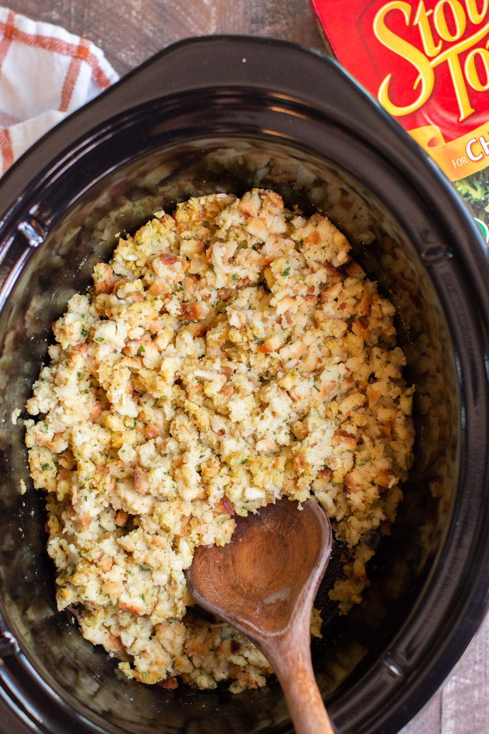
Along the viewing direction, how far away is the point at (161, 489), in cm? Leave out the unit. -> 37.0
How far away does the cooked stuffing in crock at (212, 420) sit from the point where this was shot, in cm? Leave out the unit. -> 37.6
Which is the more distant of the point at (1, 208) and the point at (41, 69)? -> point at (41, 69)
